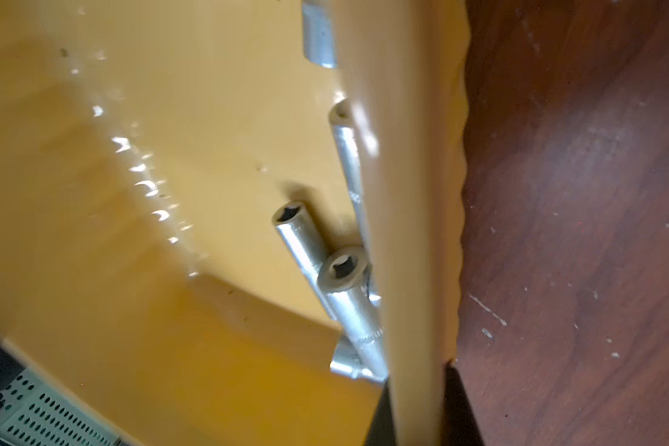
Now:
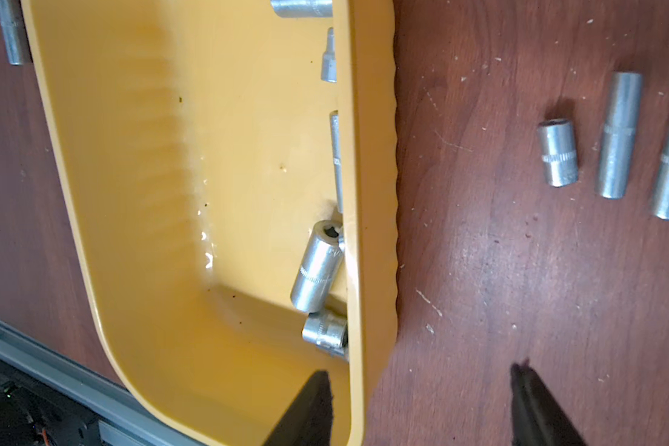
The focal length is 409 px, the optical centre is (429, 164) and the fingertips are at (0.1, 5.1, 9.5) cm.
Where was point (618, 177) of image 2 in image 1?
out of view
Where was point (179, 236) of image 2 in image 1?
[136, 241]
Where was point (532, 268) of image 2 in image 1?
[668, 307]
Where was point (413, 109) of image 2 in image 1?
[486, 54]
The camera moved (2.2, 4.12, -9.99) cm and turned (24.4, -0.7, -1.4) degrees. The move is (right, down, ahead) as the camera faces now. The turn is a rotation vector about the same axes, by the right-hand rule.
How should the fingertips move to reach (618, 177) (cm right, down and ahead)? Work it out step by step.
In image 1: out of view, so can't triangulate
Estimated depth ≈ 16.0 cm
Right of the camera = (x - centre x) · depth / focal length = (618 - 429) · 16.0 / 409 = 7.4 cm
Down from the camera = (y - centre y) · depth / focal length = (177 - 164) · 16.0 / 409 = 0.5 cm
Offset = (right, down, depth) - fingertips = (7.4, 0.5, 16.0) - (0.1, 5.1, 9.5) = (7.3, -4.6, 6.5) cm
Would closing now pinch that exact spot? no
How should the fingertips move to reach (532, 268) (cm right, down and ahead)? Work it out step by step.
In image 1: (668, 307)
Lens distortion: small
Corrected for the turn = (668, 307) rotated by (-24.4, 0.7, 1.4) degrees = (744, 566)
Disparity in y = 566 - 268 = 298 px
Pixels from centre = 566 - 164 = 402 px
Depth = (focal length · move down - pixels from centre · move ahead) / disparity = (409 · 4.12 - 402 · (-9.99)) / 298 = (1685.08 - (-4015.98)) / 298 = 5701.06 / 298 = 19.1 cm
Right of the camera ≈ 4.9 cm
Down from the camera ≈ 4.6 cm
Offset = (right, down, depth) - fingertips = (4.9, 4.6, 19.1) - (0.1, 5.1, 9.5) = (4.8, -0.5, 9.6) cm
Would closing now pinch that exact spot? no
